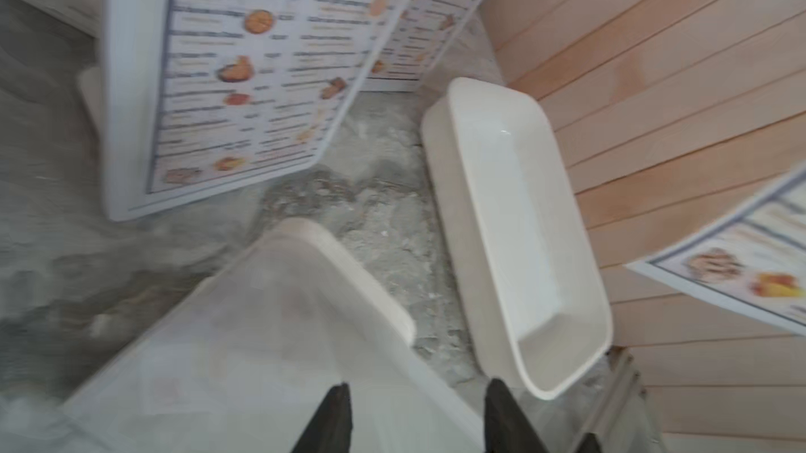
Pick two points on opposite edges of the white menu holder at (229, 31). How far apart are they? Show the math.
Physical size ≈ 15.8 cm
Edge pixels: (102, 23), (384, 41)
Apparent size = √((384 − 102)² + (41 − 23)²) = 283 px
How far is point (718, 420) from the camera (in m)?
0.629
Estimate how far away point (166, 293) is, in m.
0.261
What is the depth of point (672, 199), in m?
0.614
